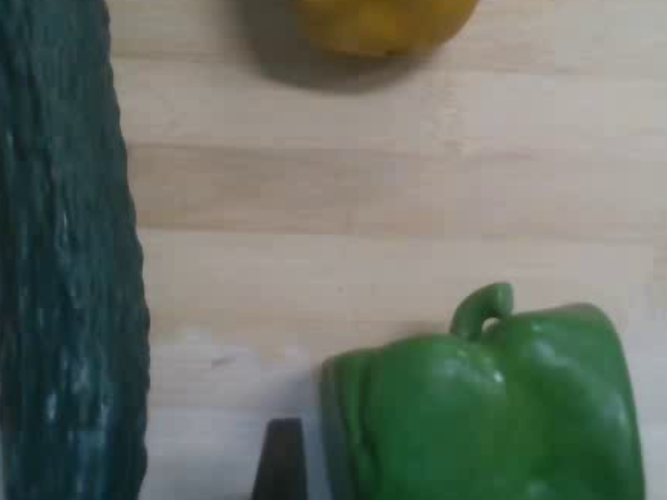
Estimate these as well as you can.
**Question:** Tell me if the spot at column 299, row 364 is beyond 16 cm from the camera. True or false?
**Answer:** true

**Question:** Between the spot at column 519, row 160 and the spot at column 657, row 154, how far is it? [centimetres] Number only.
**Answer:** 3.9

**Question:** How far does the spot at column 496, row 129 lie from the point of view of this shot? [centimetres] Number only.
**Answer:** 26.1

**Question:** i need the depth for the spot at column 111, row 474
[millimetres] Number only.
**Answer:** 210

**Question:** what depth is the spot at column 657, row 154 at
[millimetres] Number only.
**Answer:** 262

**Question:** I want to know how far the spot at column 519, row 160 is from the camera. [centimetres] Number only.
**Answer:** 26.0

